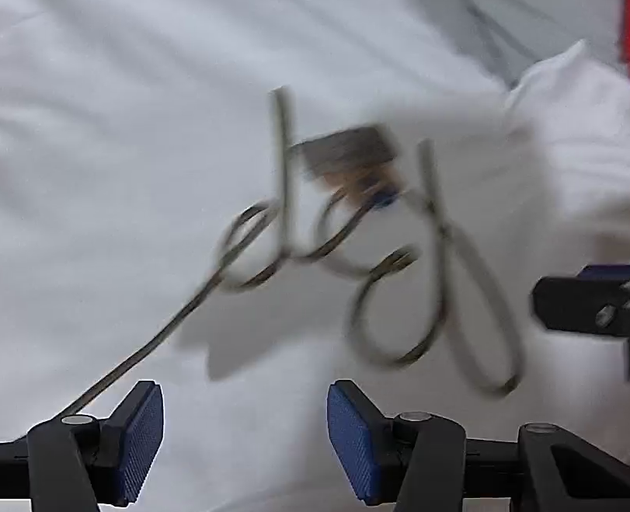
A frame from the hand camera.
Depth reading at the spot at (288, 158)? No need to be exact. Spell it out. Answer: twenty-seven centimetres
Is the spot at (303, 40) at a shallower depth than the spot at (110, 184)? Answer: nope
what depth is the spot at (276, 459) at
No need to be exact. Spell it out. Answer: twenty centimetres
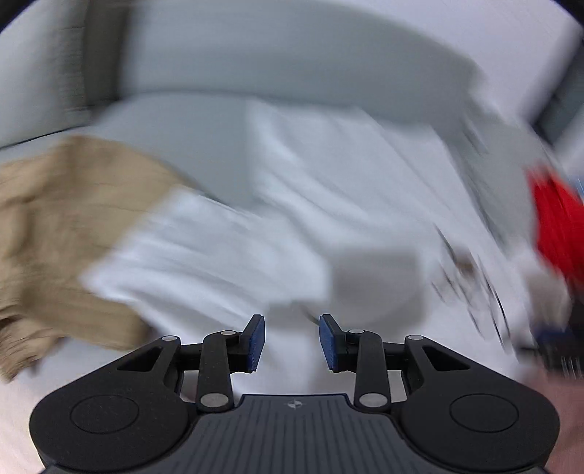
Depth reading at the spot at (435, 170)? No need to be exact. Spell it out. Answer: forty-six centimetres
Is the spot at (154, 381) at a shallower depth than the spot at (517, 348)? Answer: yep
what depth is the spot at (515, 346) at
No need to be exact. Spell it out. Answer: twenty-five centimetres
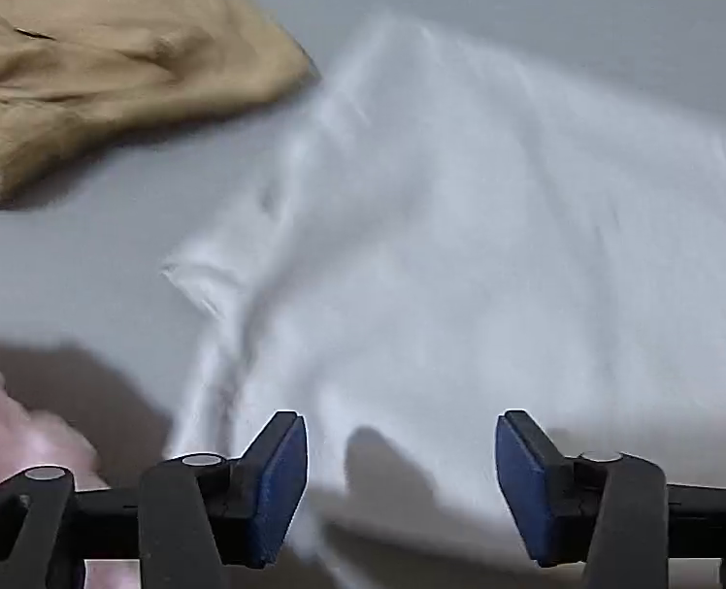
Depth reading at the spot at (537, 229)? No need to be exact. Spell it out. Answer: twenty-eight centimetres
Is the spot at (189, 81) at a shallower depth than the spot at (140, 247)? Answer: nope
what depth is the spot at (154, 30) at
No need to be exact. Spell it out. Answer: thirty-one centimetres
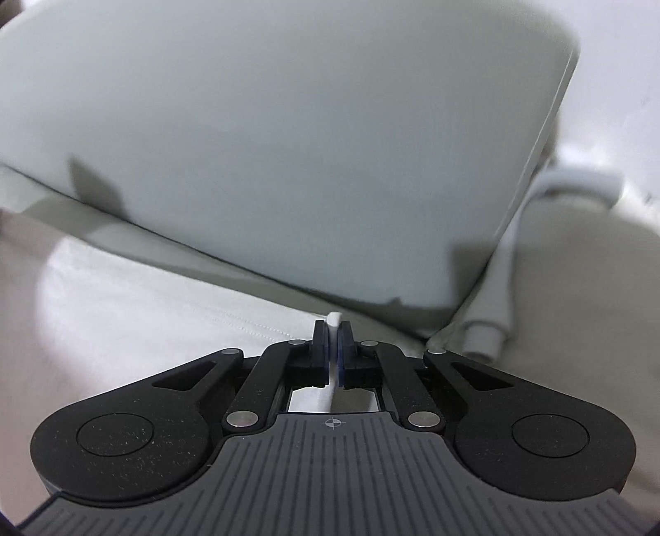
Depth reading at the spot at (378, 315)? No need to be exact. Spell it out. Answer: twenty-five centimetres
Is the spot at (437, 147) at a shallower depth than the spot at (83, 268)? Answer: yep
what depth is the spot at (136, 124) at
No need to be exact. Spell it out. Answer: twenty centimetres
